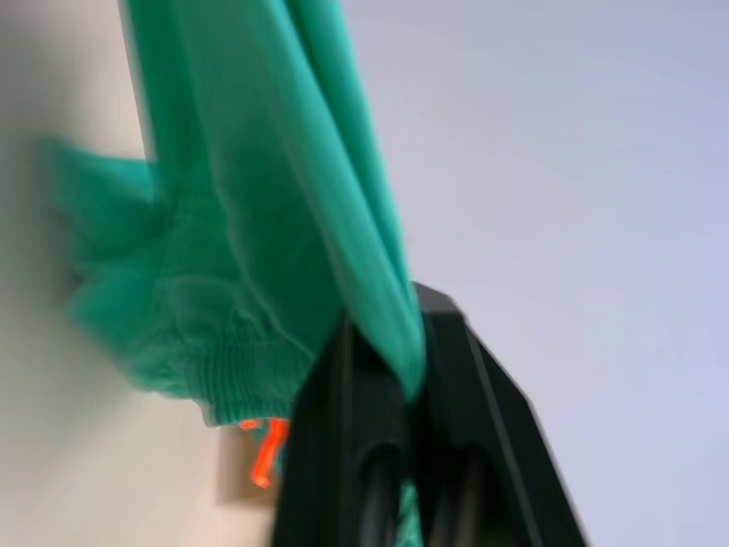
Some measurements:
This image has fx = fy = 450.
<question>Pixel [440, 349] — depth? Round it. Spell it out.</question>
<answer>six centimetres</answer>
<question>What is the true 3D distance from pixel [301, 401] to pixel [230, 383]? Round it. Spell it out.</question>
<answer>eight centimetres</answer>
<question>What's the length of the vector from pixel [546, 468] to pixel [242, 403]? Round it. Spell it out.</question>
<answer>nine centimetres</answer>
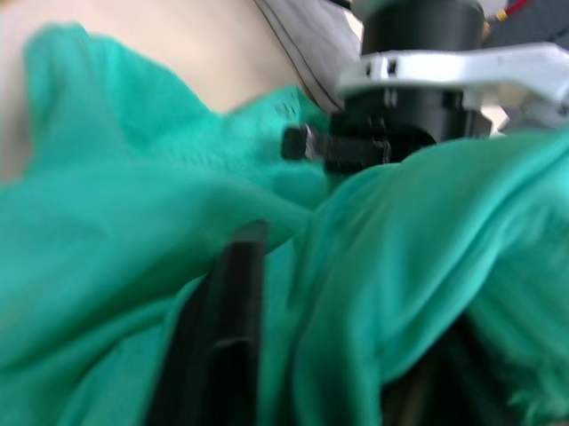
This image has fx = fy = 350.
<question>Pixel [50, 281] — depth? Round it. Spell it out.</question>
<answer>eight centimetres</answer>
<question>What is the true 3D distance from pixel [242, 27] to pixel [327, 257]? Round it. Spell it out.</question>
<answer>eighteen centimetres</answer>
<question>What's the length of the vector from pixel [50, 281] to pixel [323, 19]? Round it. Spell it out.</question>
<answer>twenty-four centimetres</answer>
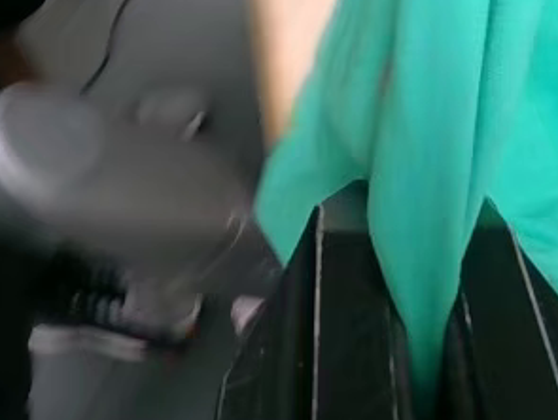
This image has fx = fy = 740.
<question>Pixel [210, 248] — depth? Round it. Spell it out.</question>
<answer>fifty-six centimetres</answer>
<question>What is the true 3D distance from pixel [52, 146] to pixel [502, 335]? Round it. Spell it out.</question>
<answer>forty-two centimetres</answer>
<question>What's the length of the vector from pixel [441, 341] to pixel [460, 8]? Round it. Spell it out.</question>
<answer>three centimetres</answer>
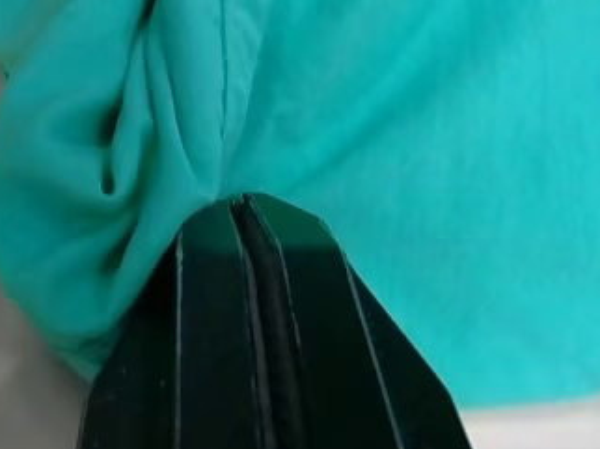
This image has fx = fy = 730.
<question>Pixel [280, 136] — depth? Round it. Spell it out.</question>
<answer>ten centimetres</answer>
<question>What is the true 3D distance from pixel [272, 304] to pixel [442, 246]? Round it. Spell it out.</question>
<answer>four centimetres</answer>
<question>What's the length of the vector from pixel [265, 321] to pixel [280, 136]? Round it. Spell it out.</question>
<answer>three centimetres</answer>
